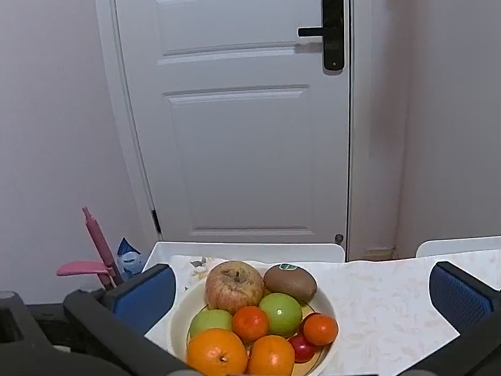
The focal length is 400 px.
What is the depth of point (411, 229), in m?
1.29
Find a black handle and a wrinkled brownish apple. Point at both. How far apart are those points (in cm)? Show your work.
Black handle: pixel (331, 28), depth ≈ 114.0 cm
Wrinkled brownish apple: pixel (234, 286), depth ≈ 43.3 cm
Gap across the image ≈ 59.8 cm
Depth gap = 114.0 - 43.3 = 70.7 cm
Total distance = √(gap across the image² + depth gap²) = √(59.8² + 70.7²) = 92.6 cm
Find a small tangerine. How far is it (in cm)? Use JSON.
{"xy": [250, 323], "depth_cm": 38.7}
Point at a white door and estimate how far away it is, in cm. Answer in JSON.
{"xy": [248, 49], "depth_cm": 118.9}
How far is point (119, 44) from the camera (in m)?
1.17
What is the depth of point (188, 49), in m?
1.19
